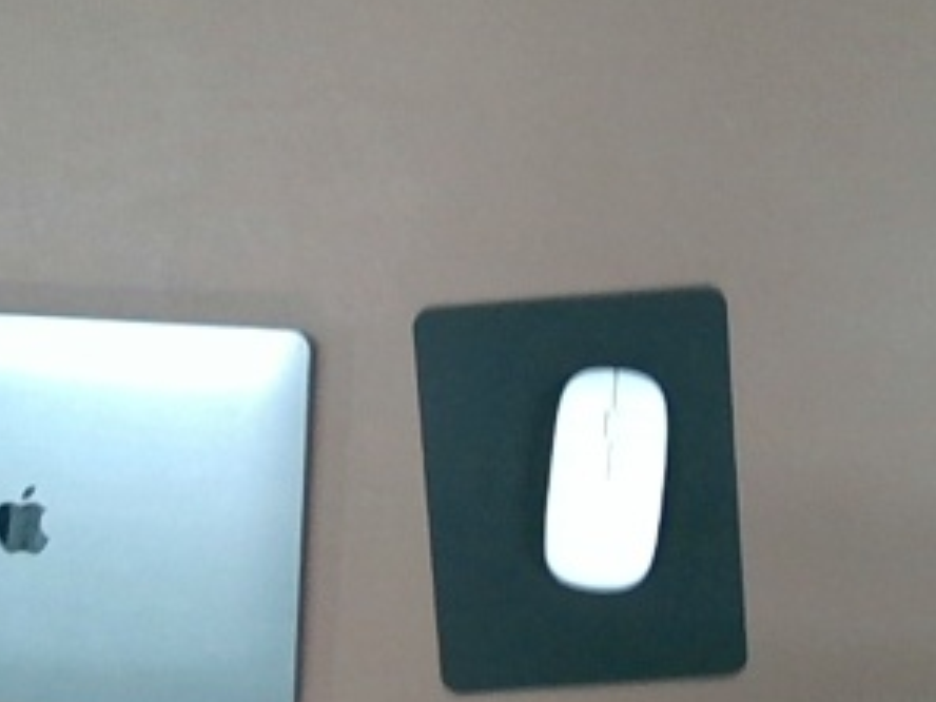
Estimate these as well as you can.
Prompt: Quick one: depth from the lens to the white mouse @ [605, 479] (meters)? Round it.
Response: 0.62 meters

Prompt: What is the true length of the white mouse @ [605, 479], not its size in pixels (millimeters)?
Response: 116 millimeters

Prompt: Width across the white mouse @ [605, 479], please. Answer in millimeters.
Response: 56 millimeters

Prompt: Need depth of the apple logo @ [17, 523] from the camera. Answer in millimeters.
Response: 653 millimeters

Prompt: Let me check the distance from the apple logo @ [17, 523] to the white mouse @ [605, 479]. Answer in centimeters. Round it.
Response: 31 centimeters

